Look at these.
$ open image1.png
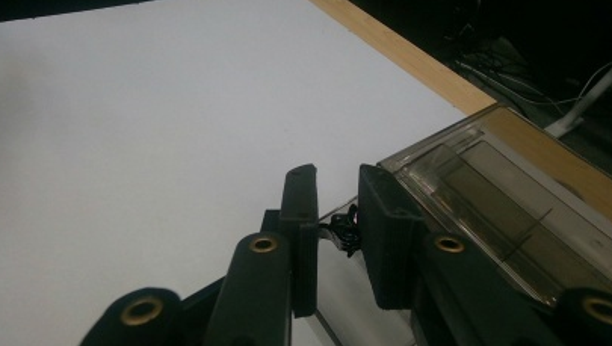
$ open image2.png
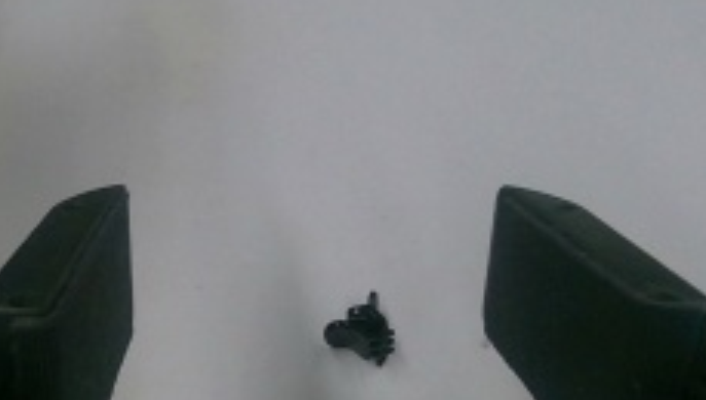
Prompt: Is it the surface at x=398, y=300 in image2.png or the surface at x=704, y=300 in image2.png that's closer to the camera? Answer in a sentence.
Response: That would be the surface at x=704, y=300 in image2.png.

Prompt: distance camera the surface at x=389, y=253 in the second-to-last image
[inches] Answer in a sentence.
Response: Its depth is about 2.9 in.

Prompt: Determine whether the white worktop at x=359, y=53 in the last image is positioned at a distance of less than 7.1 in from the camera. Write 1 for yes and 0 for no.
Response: 0

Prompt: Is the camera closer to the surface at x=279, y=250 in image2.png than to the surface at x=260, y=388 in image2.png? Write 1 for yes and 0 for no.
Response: 0

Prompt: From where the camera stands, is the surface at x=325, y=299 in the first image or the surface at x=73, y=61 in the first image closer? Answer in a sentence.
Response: The closer one is the surface at x=325, y=299 in the first image.

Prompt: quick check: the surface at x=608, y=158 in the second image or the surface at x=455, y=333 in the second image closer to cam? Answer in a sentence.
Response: The nearer one is the surface at x=455, y=333 in the second image.

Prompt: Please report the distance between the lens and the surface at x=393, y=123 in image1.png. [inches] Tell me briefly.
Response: About 15.1 in.

